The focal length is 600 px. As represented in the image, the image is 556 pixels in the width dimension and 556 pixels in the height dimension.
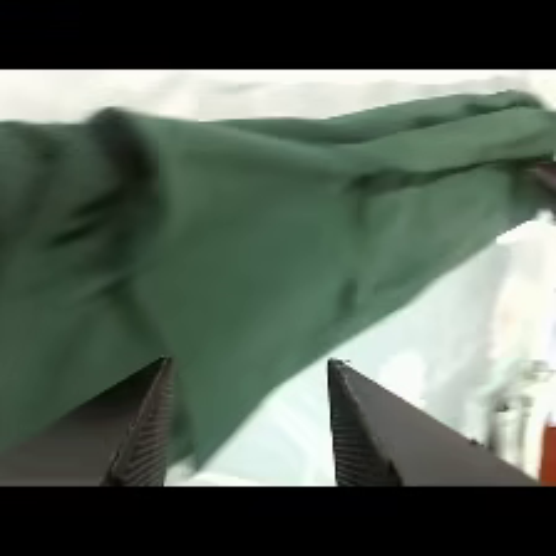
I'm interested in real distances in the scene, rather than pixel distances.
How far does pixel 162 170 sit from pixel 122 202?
23 millimetres

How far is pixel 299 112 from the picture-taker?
35.1 centimetres

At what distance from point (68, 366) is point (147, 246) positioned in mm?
61

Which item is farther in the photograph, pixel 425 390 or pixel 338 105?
pixel 425 390

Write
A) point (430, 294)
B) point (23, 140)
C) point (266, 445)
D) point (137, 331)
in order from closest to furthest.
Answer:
point (23, 140) < point (137, 331) < point (266, 445) < point (430, 294)

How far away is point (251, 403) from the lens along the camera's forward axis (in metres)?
0.358

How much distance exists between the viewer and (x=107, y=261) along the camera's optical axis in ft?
0.834

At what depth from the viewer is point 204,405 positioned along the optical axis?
322mm

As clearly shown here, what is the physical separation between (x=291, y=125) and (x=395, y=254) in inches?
6.08

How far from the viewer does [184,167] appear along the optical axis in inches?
10.55

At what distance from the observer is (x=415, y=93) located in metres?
0.463

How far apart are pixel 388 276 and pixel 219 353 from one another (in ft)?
0.621

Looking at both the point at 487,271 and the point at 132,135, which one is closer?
the point at 132,135

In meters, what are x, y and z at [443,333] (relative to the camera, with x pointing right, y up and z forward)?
(0.184, -0.046, 0.595)

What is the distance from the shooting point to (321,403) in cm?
42.8

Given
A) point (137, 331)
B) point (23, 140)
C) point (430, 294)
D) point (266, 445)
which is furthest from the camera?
point (430, 294)

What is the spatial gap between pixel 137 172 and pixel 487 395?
0.634 meters

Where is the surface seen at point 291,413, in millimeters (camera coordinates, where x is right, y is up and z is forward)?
(22, -84, 398)

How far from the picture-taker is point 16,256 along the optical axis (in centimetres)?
22.5

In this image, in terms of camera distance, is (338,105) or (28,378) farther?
(338,105)

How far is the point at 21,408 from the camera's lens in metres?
0.237

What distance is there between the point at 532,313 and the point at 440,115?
1.672 feet

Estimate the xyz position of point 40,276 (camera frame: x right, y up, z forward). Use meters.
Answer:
(-0.086, 0.004, 0.234)
